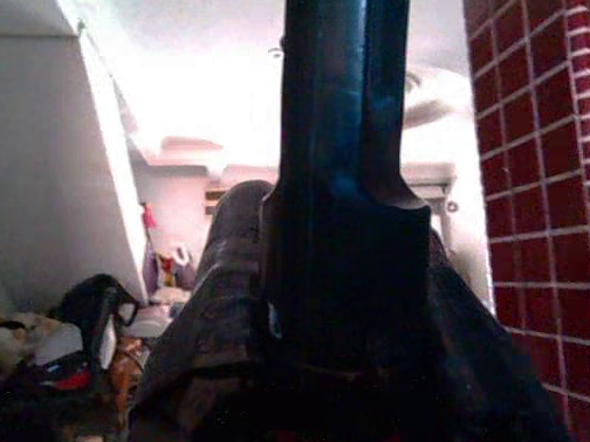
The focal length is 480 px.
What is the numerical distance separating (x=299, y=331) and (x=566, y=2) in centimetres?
50.8

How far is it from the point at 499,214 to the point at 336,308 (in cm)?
55.8

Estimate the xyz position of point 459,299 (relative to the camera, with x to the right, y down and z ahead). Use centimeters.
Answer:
(2.2, 1.1, 6.4)

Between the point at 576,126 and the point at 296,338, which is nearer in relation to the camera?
the point at 296,338

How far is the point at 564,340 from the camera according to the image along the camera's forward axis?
0.45 metres

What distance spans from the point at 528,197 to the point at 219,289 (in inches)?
20.28

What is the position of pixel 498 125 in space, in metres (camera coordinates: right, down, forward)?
(0.240, -0.113, 0.567)

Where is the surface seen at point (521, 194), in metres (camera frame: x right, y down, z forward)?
(0.246, -0.029, 0.521)

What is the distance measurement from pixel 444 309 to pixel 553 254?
1.532 feet

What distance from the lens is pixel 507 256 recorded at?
546 mm

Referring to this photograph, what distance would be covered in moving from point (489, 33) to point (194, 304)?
24.61 inches

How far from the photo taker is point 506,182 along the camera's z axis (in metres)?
0.55

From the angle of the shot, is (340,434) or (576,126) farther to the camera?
(576,126)

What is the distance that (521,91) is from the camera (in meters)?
0.52

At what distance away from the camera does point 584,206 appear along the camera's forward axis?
0.42 metres

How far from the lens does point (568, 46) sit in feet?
1.44

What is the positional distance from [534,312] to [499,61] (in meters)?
0.29

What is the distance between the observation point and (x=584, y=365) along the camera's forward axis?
16.64 inches

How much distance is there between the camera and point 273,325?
0.06 m

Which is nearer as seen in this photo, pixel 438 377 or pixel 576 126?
pixel 438 377

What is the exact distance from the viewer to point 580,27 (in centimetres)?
43.0
